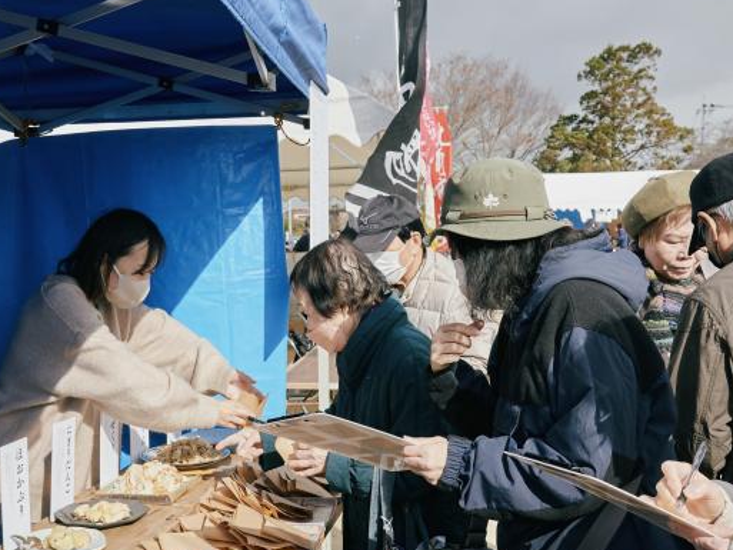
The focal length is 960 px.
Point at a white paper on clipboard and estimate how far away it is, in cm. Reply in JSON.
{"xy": [626, 500], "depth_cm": 111.5}
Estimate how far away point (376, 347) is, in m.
1.835
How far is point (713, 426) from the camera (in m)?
1.952
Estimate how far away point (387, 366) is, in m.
1.799
